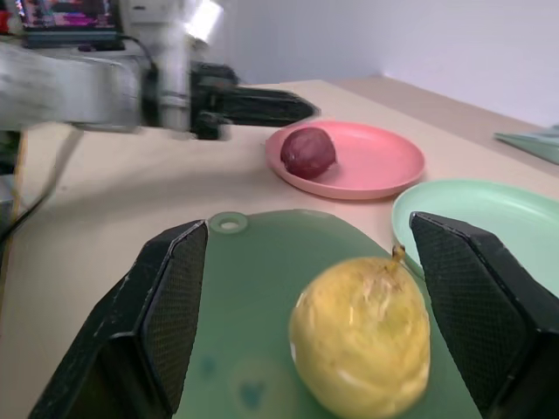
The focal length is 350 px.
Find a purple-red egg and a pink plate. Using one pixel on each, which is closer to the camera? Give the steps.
Purple-red egg: at (307, 151), depth ≈ 38.4 cm
Pink plate: at (376, 167), depth ≈ 42.6 cm
Compare the depths: 38.4 < 42.6
Closer to the camera: purple-red egg
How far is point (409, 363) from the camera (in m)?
0.142
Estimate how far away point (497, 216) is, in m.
0.343
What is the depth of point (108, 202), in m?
0.349
